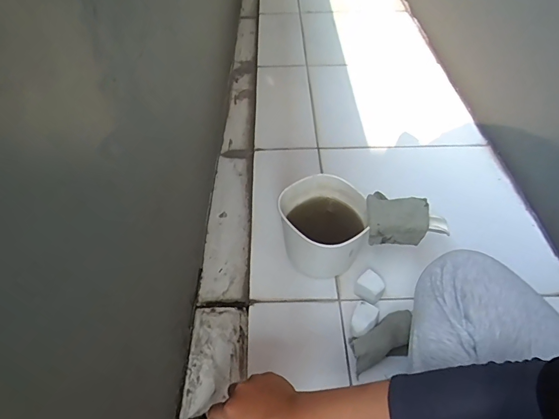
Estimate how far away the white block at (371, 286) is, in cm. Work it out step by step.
Edge pixels: (357, 278), (381, 297)
True span ~ 4.9 cm
Span in the image = sqrt((381 - 357)**2 + (297 - 278)**2) = 31 px
Focal length ~ 400 px
Depth = focal length * true span / span in the image = 400 * 4.9 / 31 = 63.2 cm
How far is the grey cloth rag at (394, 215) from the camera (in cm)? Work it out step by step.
Edge pixels: (367, 218), (429, 218)
True span ~ 9.9 cm
Span in the image = 429 - 367 = 62 px
Depth = focal length * true span / span in the image = 400 * 9.9 / 62 = 63.9 cm
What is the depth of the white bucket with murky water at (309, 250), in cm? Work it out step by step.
Edge pixels: (323, 173), (323, 278)
True span ~ 18.0 cm
Span in the image = 278 - 173 = 105 px
Depth = focal length * true span / span in the image = 400 * 18.0 / 105 = 68.6 cm
